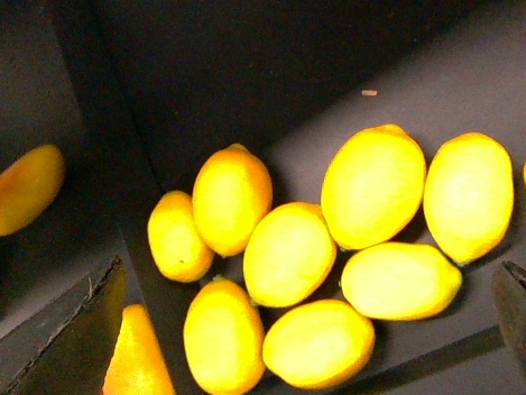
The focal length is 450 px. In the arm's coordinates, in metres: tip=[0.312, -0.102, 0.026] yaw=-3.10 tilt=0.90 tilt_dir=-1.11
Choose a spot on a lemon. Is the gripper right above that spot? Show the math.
Lemon: at (372, 190)
Spot straight below the gripper: (427, 289)
Error right in the image ≈ -0.026 m
Error up in the image ≈ 0.059 m
Image right, in the arm's axes = (cos(yaw), sin(yaw)) = (cos(-3.10), sin(-3.10)) = (-0.999, -0.042)
Image up, in the arm's axes = (-sin(yaw), cos(yaw)) = (0.042, -0.999)
Move = error right × image right + error up × image up = -0.026 × (-0.999, -0.042) + 0.059 × (0.042, -0.999) = (0.028, -0.058) m
New position = tip + move = (0.312, -0.102) + (0.028, -0.058) = (0.340, -0.160) m
Length of the move = √(0.028² + (-0.058)²) = 0.064 m
Lined up (within 0.02 m)? 0.064 ≥ 0.02, so no
